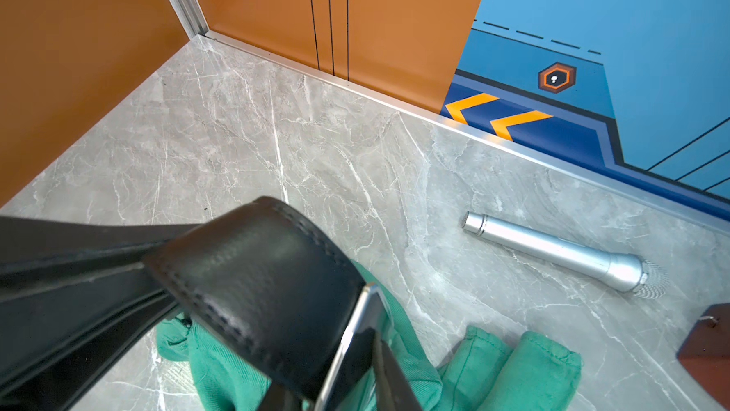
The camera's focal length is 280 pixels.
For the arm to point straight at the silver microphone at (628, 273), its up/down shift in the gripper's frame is 14.0 cm down.
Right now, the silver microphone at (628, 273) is 43.0 cm from the gripper tips.
